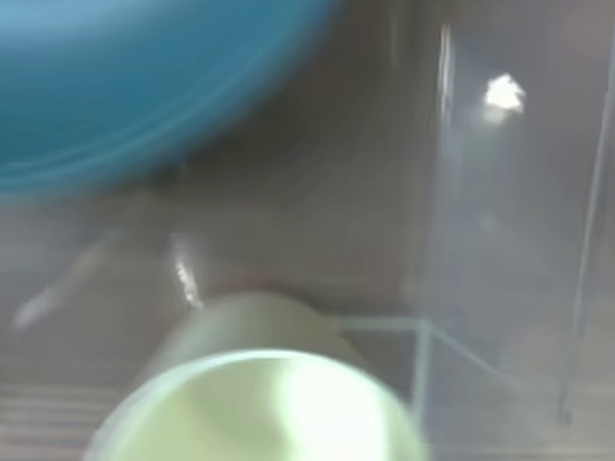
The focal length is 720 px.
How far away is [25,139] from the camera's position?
182 millimetres

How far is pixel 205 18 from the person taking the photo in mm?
210

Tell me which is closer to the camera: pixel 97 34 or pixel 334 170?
pixel 97 34

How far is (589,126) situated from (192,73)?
5.09 inches

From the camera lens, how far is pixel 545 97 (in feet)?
0.757

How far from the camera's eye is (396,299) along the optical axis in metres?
0.239

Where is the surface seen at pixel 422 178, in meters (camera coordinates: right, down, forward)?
(0.038, -0.016, 0.232)

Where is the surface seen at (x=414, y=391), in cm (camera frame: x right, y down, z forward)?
(3.7, 5.7, 24.6)

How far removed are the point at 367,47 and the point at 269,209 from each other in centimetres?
5.9

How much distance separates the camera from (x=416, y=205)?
0.233m

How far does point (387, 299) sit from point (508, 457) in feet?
0.256

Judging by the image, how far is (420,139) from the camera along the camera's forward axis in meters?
0.229

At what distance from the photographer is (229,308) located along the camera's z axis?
22.6 cm

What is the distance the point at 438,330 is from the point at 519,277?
3.3 cm

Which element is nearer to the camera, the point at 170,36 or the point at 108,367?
the point at 170,36

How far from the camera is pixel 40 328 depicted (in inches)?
9.01

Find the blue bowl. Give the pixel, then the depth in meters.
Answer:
(1, 14), 0.203 meters
